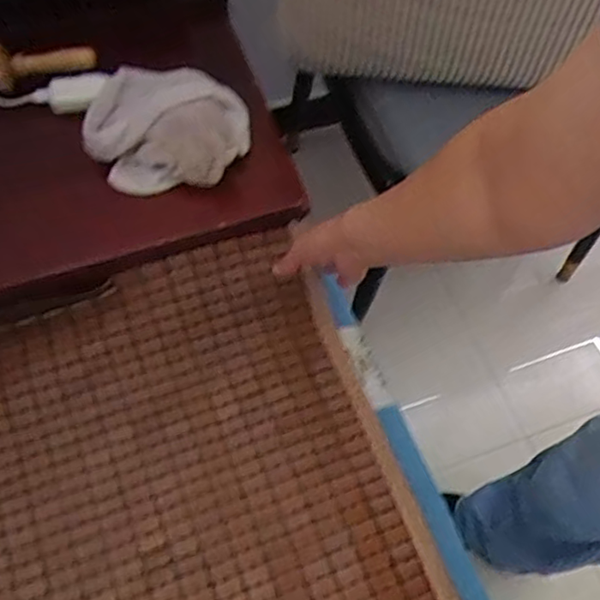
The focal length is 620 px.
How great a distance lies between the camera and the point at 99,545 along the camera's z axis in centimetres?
65.8

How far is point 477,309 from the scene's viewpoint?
1.265 m

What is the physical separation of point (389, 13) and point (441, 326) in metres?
0.646

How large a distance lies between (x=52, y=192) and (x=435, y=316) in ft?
2.410

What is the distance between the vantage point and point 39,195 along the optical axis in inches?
39.32

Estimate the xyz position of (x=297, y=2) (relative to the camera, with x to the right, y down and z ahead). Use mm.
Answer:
(-4, -383, 800)

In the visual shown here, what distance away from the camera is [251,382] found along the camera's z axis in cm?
75.3

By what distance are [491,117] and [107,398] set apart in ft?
1.797

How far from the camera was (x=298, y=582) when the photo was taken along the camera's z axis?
65.0cm

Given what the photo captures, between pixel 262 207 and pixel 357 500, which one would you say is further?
pixel 262 207

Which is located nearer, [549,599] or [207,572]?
[207,572]

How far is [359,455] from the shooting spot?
0.718 meters

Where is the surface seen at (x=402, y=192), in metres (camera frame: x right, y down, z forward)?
(0.082, -0.086, 0.496)

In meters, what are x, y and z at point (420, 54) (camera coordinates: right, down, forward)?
(0.164, -0.335, 0.849)

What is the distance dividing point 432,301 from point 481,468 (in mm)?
329

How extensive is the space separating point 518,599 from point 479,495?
0.291 metres

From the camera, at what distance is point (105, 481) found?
0.690 metres

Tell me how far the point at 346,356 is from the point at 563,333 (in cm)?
74.5

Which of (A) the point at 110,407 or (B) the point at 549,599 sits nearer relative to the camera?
(A) the point at 110,407

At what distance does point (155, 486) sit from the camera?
2.263 feet

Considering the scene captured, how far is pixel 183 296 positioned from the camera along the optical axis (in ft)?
2.520

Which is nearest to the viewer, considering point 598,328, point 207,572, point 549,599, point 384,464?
point 207,572

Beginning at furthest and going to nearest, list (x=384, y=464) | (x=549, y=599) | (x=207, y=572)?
1. (x=549, y=599)
2. (x=384, y=464)
3. (x=207, y=572)
